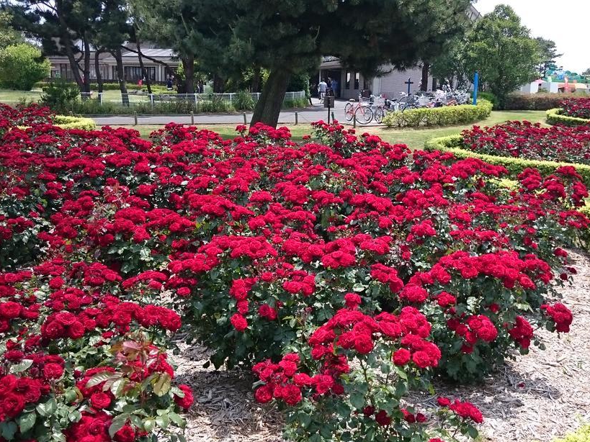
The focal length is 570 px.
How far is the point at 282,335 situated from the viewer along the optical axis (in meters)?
3.68

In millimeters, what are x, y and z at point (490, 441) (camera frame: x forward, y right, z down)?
(3659, 1285, 1454)

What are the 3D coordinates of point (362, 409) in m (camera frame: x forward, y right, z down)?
(2.72, 0.33, 0.90)

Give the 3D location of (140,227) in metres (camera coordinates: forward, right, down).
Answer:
(4.44, -1.15, 0.05)

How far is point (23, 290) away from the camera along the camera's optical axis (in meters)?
3.54

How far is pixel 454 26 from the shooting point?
1755 centimetres

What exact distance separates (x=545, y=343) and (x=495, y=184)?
2901 millimetres

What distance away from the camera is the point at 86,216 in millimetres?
5125

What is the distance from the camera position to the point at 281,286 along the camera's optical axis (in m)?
3.76

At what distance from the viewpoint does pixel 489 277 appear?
4013 mm

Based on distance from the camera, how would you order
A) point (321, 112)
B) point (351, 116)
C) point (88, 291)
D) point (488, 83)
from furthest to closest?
point (488, 83) → point (321, 112) → point (351, 116) → point (88, 291)

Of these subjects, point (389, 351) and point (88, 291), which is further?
point (88, 291)

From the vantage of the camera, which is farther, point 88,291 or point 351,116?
point 351,116

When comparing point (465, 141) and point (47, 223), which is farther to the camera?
point (465, 141)

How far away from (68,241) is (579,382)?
4186 millimetres

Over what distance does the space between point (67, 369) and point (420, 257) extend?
285 centimetres

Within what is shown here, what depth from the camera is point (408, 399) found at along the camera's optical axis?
163 inches

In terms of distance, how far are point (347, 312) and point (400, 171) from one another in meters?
3.73

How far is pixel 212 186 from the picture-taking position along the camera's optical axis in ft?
20.6

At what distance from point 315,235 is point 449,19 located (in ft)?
47.3

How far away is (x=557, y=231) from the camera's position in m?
5.52

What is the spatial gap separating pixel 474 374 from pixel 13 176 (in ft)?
17.1

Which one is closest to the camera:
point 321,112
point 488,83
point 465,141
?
point 465,141
